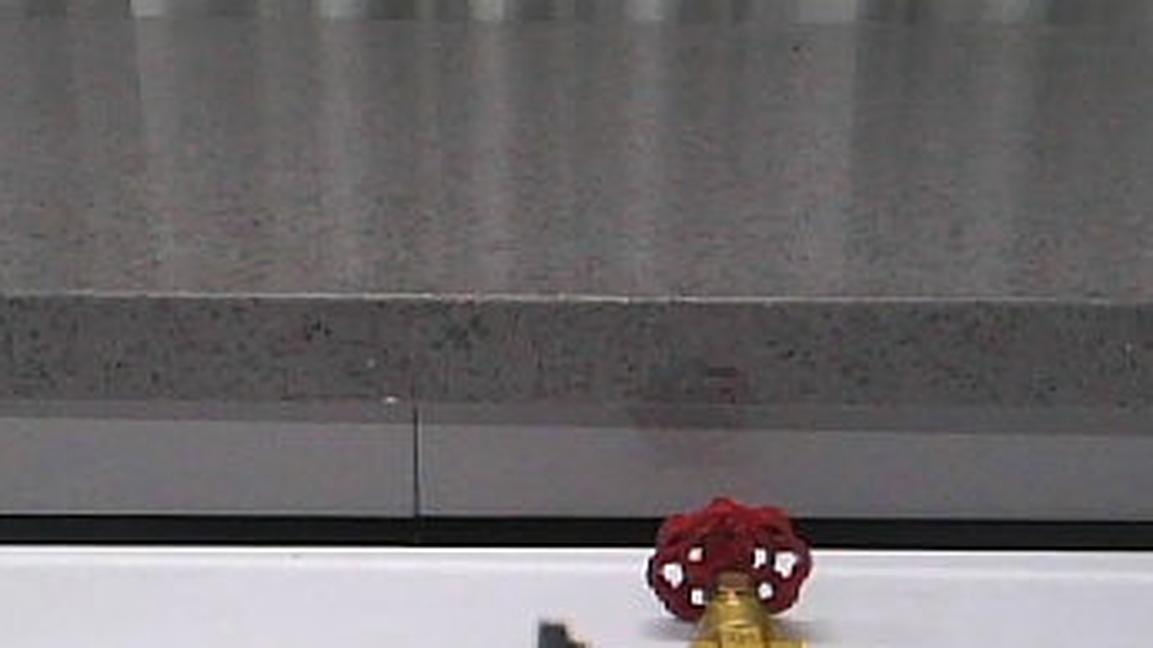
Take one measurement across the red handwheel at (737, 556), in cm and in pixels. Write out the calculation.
Real size ~ 5.2 cm
Endpoints: (648, 564), (808, 551)
Size in the image = sqrt((808 - 648)**2 + (564 - 551)**2) = 161 px
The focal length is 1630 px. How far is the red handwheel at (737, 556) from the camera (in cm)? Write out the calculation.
Distance = focal length * real size / size in the image = 1630 * 5.2 / 161 = 52.6 cm
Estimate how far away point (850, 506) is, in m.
0.59
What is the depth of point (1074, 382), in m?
0.55
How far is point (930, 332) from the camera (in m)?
0.55
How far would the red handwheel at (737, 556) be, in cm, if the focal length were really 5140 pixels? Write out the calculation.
Distance = focal length * real size / size in the image = 5140 * 5.2 / 161 = 166.0 cm
